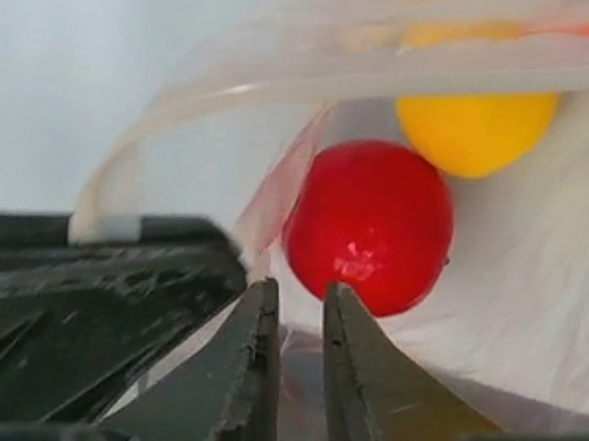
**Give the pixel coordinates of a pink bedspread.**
no pink bedspread in this image

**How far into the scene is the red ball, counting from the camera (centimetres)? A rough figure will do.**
28 cm

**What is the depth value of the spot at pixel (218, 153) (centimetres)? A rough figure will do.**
45 cm

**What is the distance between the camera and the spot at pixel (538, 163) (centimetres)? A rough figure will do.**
34 cm

